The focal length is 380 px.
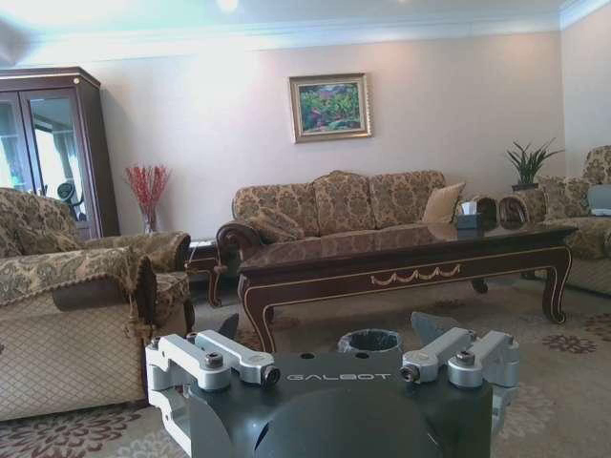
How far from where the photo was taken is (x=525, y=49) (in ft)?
13.171

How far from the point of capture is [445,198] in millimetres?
3301

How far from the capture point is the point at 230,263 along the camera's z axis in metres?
3.228

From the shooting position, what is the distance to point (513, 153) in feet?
13.152

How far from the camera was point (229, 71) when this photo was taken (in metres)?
3.662

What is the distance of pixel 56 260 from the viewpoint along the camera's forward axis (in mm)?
1329

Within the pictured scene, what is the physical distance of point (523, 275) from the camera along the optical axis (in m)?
2.843

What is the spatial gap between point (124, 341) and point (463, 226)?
1854 mm

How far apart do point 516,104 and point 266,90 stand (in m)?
2.684

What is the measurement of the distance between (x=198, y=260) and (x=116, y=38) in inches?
92.09

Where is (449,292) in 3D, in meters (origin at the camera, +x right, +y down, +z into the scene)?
(1.029, 0.420, 2.730)

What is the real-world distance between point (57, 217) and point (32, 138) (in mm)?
1529

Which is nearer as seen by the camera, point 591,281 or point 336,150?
point 591,281

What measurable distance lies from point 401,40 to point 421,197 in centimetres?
167.0

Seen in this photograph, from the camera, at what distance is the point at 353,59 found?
3.797 meters

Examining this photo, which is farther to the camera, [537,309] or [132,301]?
[537,309]

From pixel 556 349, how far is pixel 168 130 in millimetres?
3497

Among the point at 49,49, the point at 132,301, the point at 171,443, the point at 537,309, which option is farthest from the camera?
the point at 49,49

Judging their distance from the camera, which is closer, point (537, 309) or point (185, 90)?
point (537, 309)

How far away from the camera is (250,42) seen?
366.8 centimetres

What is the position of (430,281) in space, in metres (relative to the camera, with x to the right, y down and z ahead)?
(0.600, 0.232, 1.843)

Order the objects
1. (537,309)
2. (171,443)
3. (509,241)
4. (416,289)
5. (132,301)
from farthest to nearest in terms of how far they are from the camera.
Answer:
(416,289), (537,309), (509,241), (132,301), (171,443)

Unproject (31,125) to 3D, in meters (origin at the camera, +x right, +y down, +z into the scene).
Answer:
(-2.310, -0.914, 3.108)
